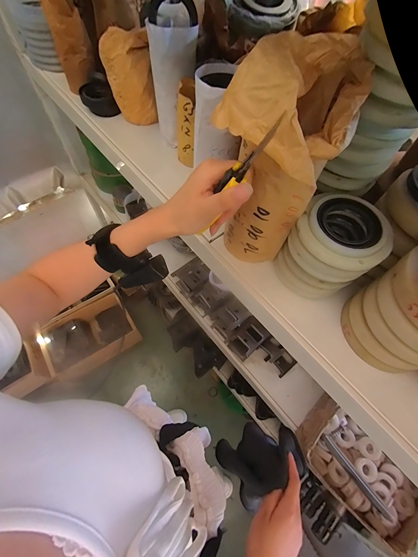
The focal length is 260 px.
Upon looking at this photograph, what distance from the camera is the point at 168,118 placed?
0.46 metres

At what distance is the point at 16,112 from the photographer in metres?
0.87

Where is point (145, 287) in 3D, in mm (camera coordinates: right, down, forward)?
(-275, 40, 1117)

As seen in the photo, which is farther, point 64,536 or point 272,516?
point 272,516

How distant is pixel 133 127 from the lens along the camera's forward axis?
0.53 m

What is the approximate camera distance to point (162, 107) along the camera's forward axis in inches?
17.79

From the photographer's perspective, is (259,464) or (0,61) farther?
(0,61)

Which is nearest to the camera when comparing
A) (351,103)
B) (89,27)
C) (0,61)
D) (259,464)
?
(351,103)

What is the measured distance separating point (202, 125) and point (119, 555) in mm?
427

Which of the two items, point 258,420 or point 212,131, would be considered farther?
point 258,420

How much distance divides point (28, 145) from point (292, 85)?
3.657 ft

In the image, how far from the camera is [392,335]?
26.9cm

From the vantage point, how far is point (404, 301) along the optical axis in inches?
9.59

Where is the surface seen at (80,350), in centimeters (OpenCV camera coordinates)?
(-59.4, 33.1, 118.3)

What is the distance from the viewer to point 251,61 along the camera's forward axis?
0.19m

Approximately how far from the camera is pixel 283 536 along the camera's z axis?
12.81 inches

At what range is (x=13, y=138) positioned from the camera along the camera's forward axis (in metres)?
0.91

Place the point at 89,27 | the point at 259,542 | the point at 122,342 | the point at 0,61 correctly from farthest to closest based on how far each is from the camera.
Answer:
the point at 122,342 > the point at 0,61 > the point at 89,27 > the point at 259,542

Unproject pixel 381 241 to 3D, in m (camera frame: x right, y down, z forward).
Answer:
(0.182, -0.039, 0.270)

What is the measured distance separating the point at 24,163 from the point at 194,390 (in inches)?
47.04

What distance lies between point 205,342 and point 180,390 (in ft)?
1.44

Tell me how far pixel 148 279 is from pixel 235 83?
9.53 inches

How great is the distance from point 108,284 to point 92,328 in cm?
25.4
